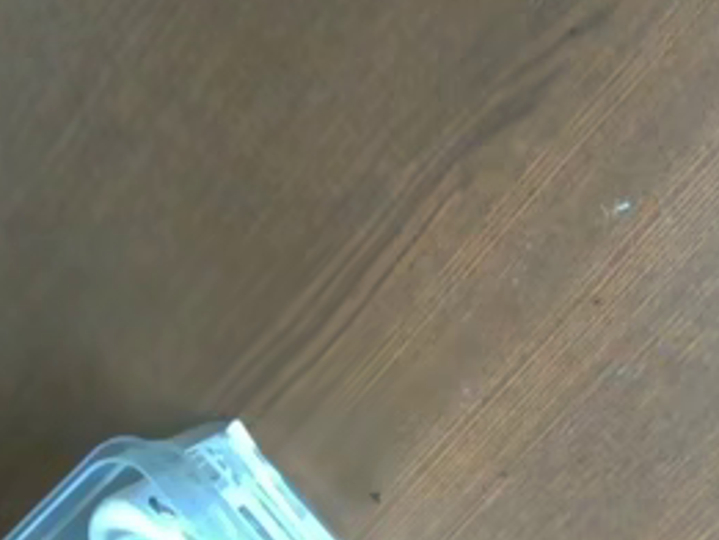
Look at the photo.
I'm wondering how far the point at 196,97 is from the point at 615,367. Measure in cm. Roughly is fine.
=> Looks like 24 cm.
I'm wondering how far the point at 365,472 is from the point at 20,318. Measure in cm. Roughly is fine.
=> Looks like 20 cm.
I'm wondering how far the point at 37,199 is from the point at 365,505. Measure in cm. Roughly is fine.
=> Looks like 23 cm.
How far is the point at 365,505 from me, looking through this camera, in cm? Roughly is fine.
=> Its depth is about 44 cm.
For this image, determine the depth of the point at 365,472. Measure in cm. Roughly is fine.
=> Somewhere near 43 cm.
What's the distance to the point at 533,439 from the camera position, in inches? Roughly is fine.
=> Its depth is about 16 in.
